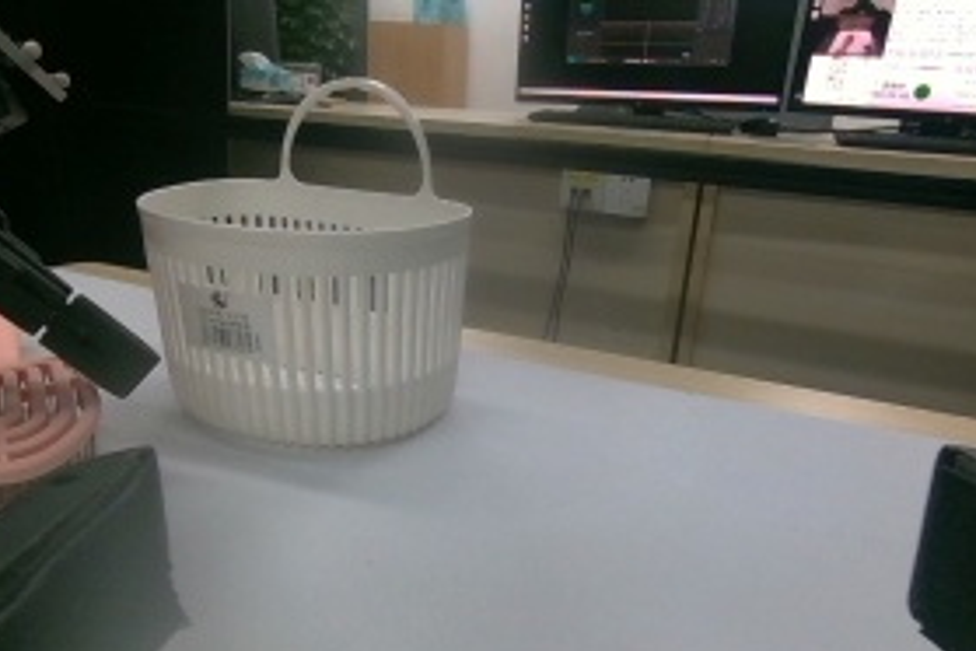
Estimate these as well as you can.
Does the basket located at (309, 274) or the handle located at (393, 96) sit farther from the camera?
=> handle
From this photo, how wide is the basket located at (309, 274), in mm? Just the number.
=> 145
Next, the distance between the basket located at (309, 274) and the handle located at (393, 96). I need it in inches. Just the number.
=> 5.0
